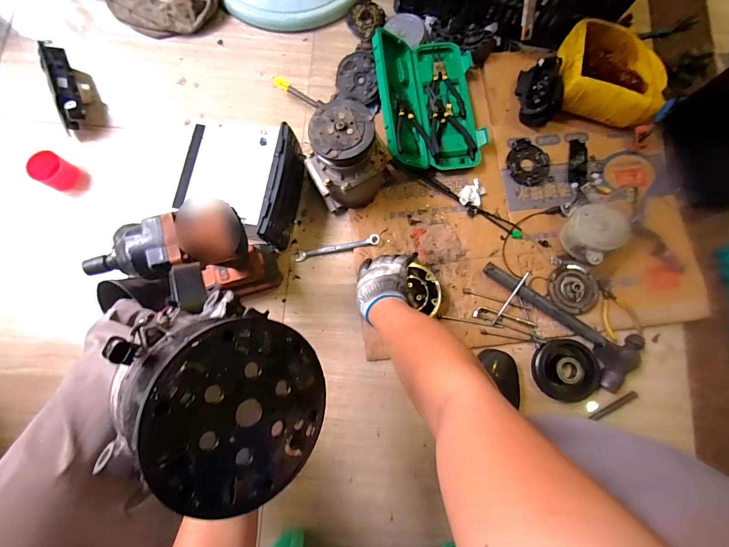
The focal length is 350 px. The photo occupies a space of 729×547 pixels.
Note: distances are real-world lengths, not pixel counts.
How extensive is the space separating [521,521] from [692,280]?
2.495 feet

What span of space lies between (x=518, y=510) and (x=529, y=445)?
0.05m

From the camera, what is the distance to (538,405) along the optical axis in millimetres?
686

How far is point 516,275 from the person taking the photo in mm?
707

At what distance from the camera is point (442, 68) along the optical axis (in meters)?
0.77

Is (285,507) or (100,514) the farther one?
(285,507)

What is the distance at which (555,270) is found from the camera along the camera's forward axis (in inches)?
27.79

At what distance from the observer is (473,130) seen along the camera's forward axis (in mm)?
736

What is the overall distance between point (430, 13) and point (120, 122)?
2.389ft

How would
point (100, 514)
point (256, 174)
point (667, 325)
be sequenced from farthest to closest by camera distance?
point (667, 325) > point (256, 174) > point (100, 514)

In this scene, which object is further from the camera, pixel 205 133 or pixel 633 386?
pixel 633 386

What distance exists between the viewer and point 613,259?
71.1cm

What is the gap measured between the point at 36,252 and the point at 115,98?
0.37 metres

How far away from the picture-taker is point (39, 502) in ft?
0.93

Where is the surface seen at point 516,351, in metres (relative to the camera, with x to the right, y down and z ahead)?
(0.300, 0.154, 0.699)

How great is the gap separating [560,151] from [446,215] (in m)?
0.29

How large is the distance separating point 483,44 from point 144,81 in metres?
0.75

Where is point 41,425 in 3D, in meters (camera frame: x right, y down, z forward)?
(-0.322, 0.152, 0.352)

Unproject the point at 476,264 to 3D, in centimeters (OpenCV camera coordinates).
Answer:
(22.4, -1.9, 71.1)

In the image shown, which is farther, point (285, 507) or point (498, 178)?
point (498, 178)

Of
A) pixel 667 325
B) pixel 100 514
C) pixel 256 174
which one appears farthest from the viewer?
pixel 667 325

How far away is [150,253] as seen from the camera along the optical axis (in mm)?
415

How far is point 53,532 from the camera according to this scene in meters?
0.27
